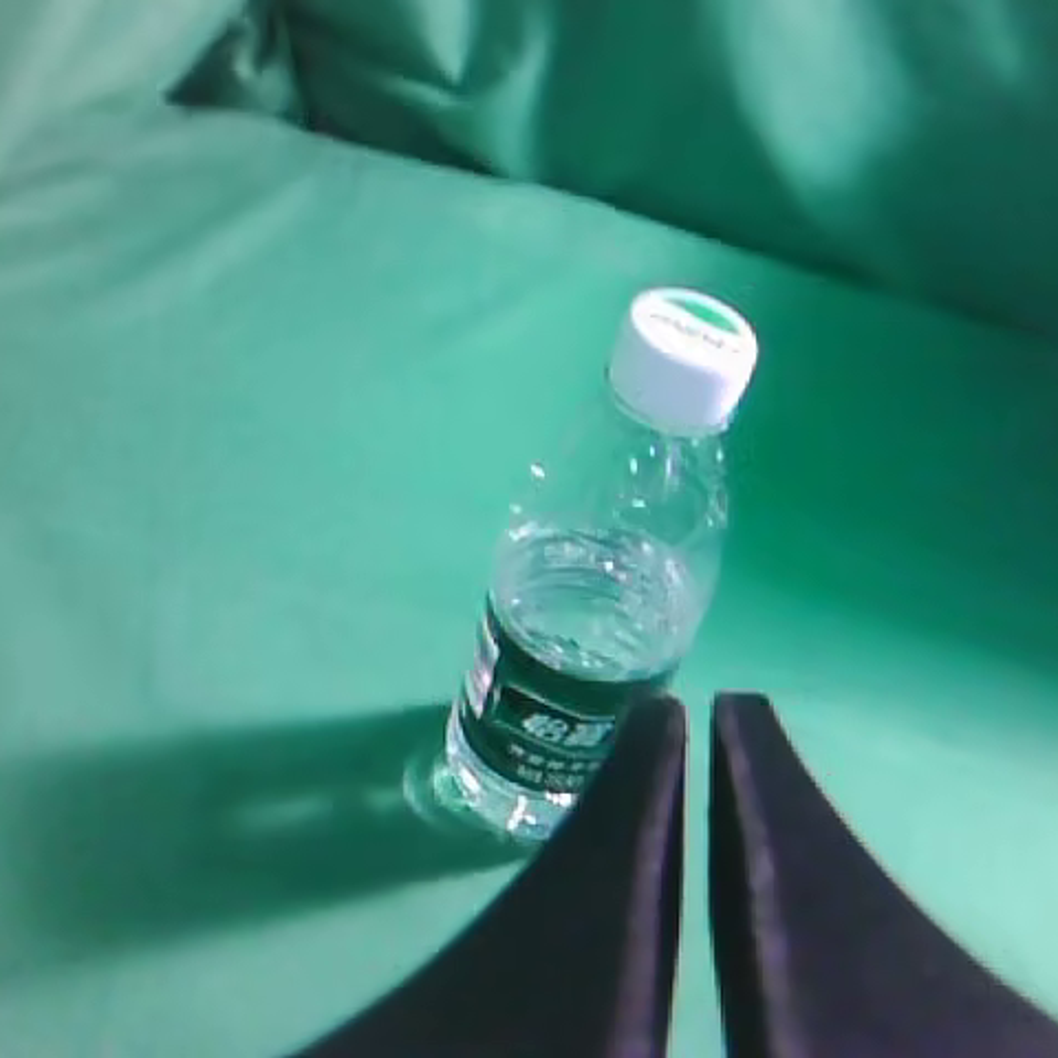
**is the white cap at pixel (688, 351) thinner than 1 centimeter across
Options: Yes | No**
No

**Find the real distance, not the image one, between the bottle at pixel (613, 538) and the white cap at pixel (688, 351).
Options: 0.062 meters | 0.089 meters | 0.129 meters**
0.062 meters

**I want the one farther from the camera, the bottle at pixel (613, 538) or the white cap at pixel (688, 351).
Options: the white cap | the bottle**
the bottle

